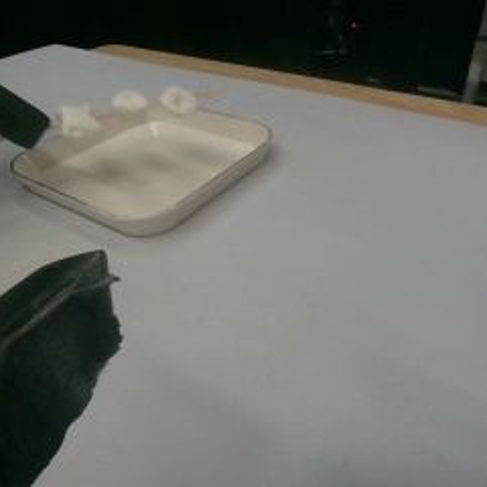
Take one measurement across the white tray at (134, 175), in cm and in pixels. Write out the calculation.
Real size ≈ 15.6 cm
Opposite edges: (61, 204), (258, 124)
Apparent size = √((258 - 61)² + (204 - 124)²) = 213 px
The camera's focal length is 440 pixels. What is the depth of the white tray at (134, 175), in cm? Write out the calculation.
Depth = focal length × real size / apparent size = 440 × 15.6 / 213 = 32.2 cm
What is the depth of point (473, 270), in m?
0.23
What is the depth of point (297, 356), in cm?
19.5
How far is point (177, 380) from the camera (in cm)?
18.7
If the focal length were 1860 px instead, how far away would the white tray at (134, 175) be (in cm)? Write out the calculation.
Depth = focal length × real size / apparent size = 1860 × 15.6 / 213 = 136.2 cm
